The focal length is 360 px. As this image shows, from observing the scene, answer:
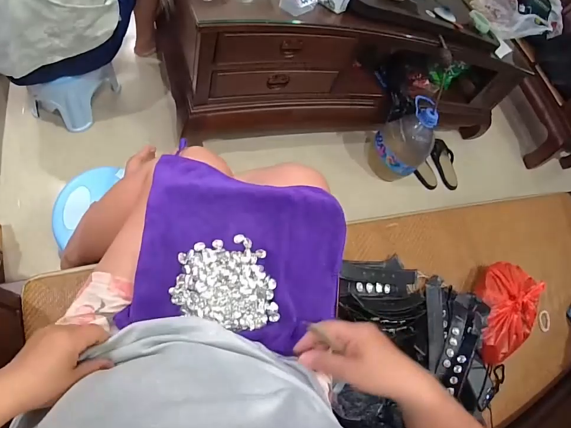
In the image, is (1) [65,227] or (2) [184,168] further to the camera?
(1) [65,227]

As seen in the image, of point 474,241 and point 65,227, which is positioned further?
point 474,241

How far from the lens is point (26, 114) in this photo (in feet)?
3.536

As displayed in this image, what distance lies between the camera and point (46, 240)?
3.107ft

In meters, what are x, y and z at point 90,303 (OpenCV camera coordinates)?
(-0.230, 0.104, 0.378)

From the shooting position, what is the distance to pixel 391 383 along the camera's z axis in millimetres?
326

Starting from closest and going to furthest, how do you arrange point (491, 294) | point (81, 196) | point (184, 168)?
point (184, 168) < point (491, 294) < point (81, 196)

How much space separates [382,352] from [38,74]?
1.064 metres

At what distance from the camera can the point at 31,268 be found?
90.3 cm

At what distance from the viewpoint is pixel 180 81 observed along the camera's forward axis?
1.030 metres

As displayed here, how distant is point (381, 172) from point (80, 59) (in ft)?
3.554

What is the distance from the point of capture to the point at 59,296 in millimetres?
523

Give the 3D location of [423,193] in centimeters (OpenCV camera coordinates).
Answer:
(55.0, -9.2, 137.1)

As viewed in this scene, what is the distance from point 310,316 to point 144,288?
0.699 ft

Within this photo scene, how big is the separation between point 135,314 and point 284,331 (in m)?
0.183

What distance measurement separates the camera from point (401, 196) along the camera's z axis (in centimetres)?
132.0

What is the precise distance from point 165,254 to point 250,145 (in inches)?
36.60

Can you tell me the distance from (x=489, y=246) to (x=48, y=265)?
1267 mm

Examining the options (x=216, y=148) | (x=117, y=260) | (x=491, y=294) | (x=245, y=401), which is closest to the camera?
(x=245, y=401)

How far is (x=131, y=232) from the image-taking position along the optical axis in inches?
16.59

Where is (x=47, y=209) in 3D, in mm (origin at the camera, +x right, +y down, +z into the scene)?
(-747, -34, 976)

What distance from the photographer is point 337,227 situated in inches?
19.56

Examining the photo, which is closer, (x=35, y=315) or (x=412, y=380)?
(x=412, y=380)
